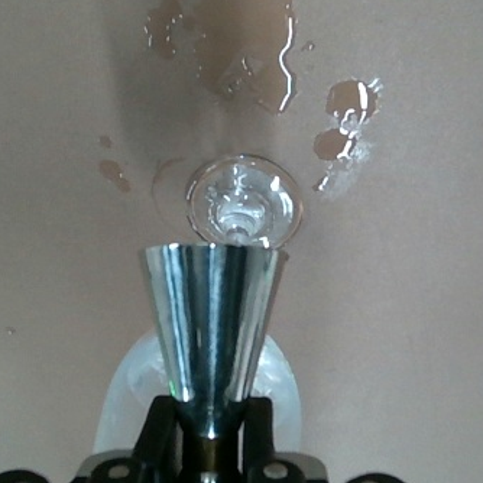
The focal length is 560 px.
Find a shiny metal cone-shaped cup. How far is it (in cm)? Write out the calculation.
Location: (210, 291)
Opposite edges: (200, 436), (215, 244)
Span in the image = sqrt((215 - 200)^2 + (436 - 244)^2) = 193 px
Physical span ≈ 4.9 cm
Depth = focal length * physical span / span in the image = 560 * 4.9 / 193 = 14.2 cm
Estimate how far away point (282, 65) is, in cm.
27.2
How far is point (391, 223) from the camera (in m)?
0.32
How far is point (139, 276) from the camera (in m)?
0.38
